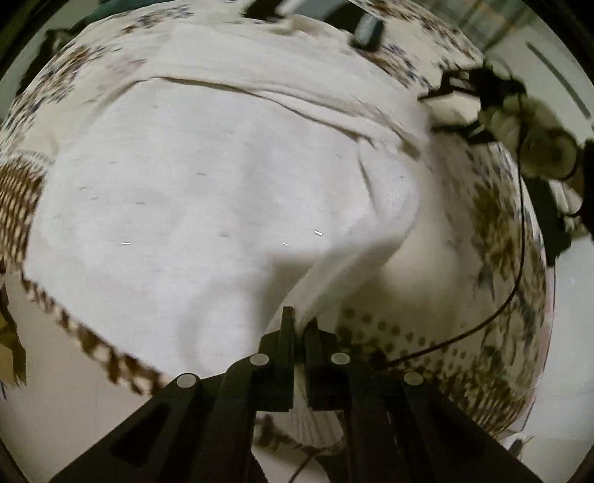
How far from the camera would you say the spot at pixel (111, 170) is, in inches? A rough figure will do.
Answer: 7in
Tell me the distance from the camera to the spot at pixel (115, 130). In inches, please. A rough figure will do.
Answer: 8in
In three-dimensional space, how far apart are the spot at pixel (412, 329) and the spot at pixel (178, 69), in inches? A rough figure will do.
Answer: 17in
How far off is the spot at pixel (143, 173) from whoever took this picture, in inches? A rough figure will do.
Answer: 8in
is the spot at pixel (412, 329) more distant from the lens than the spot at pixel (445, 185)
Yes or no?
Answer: no
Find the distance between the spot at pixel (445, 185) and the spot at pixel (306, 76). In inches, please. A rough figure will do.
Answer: 9in
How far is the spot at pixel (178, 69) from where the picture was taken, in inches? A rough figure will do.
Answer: 9in
